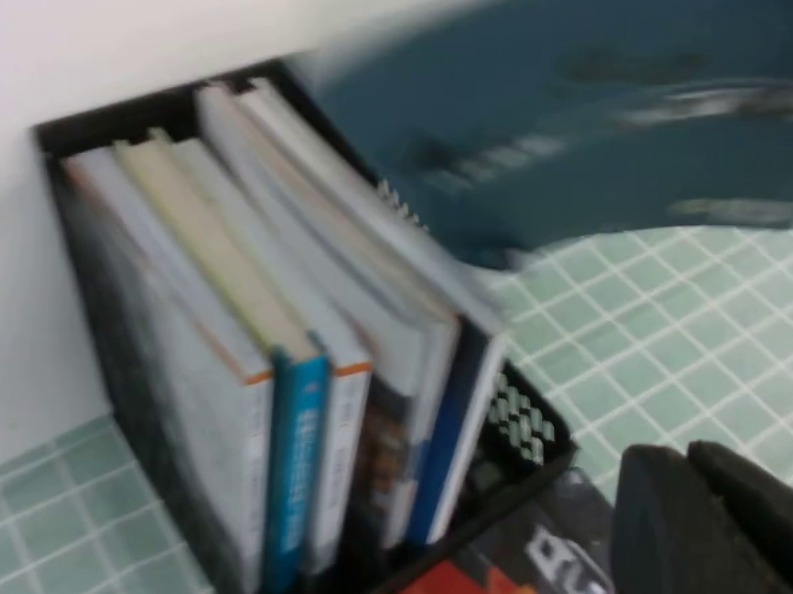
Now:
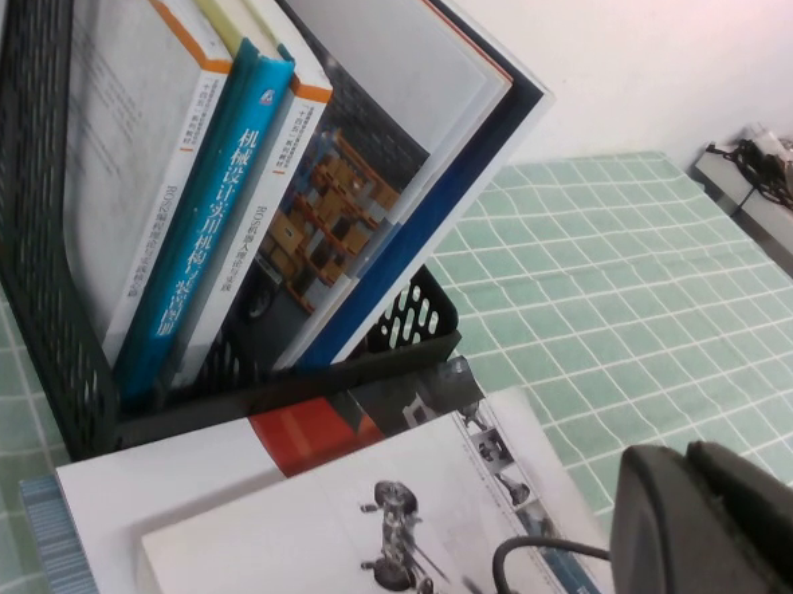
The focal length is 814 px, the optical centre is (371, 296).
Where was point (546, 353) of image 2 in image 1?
[682, 391]
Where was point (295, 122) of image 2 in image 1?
[345, 391]
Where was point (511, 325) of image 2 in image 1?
[638, 367]
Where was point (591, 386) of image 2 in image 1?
[736, 417]
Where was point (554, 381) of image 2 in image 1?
[696, 422]
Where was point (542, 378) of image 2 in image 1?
[682, 423]
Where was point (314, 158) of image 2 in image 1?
hidden
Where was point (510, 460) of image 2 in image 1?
hidden
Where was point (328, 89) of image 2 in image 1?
[365, 361]
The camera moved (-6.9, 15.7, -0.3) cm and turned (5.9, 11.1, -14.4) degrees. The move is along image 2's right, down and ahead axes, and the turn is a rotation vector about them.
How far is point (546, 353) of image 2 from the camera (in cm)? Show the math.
In image 1: (682, 391)
Lens distortion: small
Without the rotation = (682, 391) rotated by (-5.9, -11.1, 14.4) degrees = (476, 523)
Disparity in y = 523 - 353 = 170 px
Pixels from centre = 523 - 296 = 227 px
Depth = (focal length * move down - pixels from centre * move ahead) / disparity = (814 * 15.7 - 227 * (-0.3)) / 170 = (12779.8 - (-68.1)) / 170 = 12847.9 / 170 = 75.6 cm
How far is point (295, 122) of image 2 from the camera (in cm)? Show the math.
In image 1: (345, 391)
Lens distortion: small
Without the rotation = (345, 391) rotated by (-5.9, -11.1, 14.4) degrees = (149, 450)
Disparity in y = 450 - 122 = 328 px
Pixels from centre = 450 - 296 = 154 px
Depth = (focal length * move down - pixels from centre * move ahead) / disparity = (814 * 15.7 - 154 * (-0.3)) / 328 = (12779.8 - (-46.2)) / 328 = 12826 / 328 = 39.1 cm
